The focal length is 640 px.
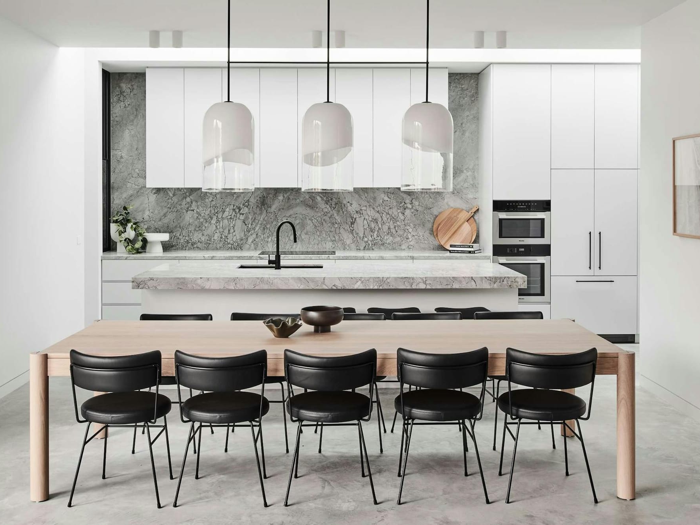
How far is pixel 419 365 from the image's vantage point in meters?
2.97

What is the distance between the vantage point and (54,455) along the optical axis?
3.63m

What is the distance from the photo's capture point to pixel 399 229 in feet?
24.4

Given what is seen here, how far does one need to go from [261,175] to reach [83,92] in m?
2.00

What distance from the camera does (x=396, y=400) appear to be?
10.8 feet

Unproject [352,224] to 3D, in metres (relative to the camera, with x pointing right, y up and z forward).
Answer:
(0.03, 0.44, 7.40)

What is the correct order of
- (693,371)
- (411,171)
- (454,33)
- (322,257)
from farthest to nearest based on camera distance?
(322,257)
(454,33)
(693,371)
(411,171)

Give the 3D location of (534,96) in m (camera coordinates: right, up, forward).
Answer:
(1.90, 1.71, 6.61)

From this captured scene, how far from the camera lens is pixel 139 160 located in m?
7.23

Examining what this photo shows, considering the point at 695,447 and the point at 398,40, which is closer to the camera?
the point at 695,447

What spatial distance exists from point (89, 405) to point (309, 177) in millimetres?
1624

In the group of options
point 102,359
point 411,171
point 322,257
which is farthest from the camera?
point 322,257

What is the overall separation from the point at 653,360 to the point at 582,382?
2348mm

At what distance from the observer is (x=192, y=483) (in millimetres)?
3295

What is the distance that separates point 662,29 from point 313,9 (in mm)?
2568

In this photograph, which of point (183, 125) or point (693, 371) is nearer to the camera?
point (693, 371)

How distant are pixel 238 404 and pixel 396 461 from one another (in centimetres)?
103

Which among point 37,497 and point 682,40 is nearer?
point 37,497

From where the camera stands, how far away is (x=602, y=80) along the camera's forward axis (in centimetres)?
660

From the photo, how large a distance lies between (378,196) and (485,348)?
452cm

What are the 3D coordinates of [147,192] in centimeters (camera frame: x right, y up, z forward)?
(-231, 80, 726)

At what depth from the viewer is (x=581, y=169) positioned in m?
6.63

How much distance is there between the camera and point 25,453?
3.69m
